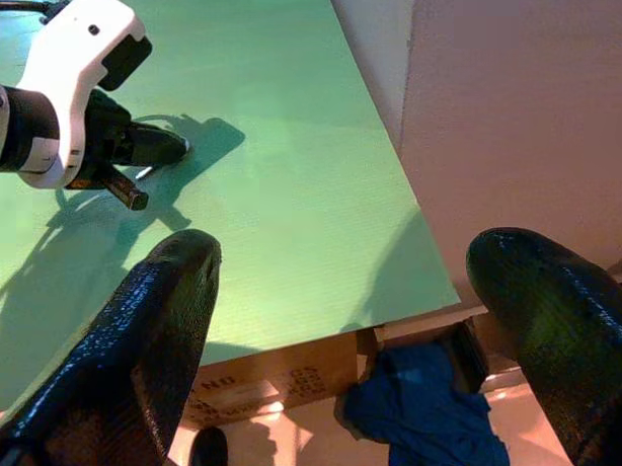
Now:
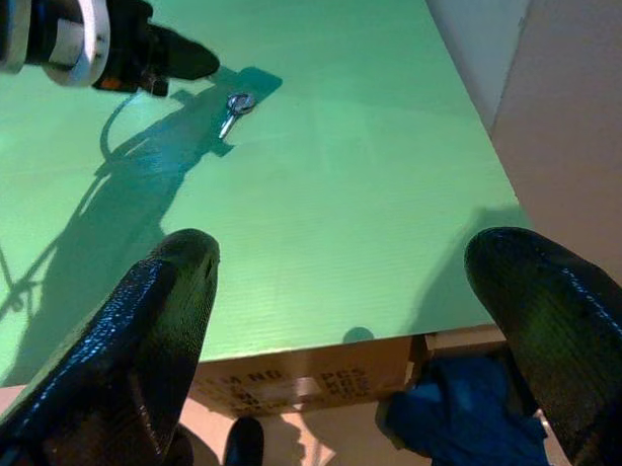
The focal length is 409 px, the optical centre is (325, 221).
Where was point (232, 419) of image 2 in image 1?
[194, 431]
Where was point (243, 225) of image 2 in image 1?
hidden
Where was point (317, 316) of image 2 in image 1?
[260, 321]
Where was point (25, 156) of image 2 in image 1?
out of view
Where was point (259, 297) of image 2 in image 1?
hidden
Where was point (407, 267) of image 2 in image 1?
[339, 269]
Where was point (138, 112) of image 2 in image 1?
hidden
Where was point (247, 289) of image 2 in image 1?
hidden
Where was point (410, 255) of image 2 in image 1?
[341, 258]
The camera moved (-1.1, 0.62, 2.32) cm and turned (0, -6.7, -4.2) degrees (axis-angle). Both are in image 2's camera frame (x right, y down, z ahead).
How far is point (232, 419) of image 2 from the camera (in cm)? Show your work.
In image 1: (194, 431)
Lens distortion: small
With the camera's turn undone = (194, 431) rotated by (0, 6.7, 4.2) degrees = (231, 416)
Disparity in y = 416 - 419 = -3 px, too small to triangulate
Depth by eye ≈ 75.6 cm
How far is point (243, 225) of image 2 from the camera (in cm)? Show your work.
In image 1: hidden, so can't triangulate
Depth by eye ≈ 28.0 cm
